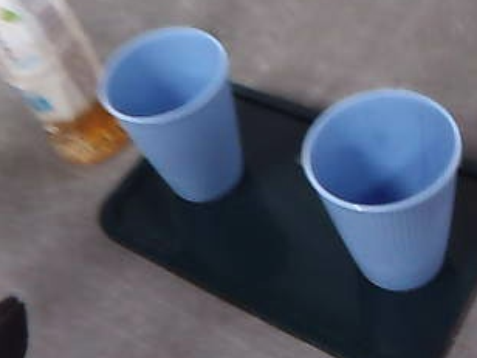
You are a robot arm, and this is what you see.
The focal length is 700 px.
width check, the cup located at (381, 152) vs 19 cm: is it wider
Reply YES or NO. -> NO
